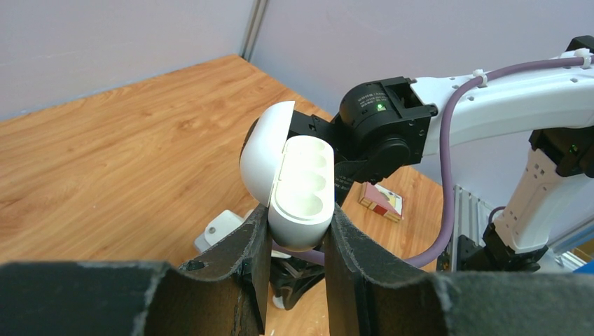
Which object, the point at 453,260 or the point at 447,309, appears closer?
the point at 447,309

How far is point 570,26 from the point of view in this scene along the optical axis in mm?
602

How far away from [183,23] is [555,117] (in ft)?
2.19

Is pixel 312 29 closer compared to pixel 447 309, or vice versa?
pixel 447 309

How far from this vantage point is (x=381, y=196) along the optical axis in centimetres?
64.1

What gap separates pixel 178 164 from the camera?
515 mm

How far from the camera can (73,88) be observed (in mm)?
511

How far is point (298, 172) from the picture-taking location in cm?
12.8

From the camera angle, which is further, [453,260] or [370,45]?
[370,45]

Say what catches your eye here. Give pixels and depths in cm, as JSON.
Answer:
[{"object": "case", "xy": [297, 185], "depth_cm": 12.2}, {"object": "small red block", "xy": [382, 201], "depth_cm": 63.1}]

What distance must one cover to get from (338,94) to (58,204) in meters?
0.69

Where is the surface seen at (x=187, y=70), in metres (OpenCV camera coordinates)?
(-0.278, -0.243, 0.728)

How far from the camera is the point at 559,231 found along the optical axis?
77.6 cm

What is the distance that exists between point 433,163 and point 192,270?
0.87 metres

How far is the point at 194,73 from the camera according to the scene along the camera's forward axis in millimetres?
729

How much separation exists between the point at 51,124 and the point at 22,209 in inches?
6.55

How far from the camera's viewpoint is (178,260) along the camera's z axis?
0.40 m

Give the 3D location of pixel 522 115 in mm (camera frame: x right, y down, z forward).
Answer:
(202, -51, 275)
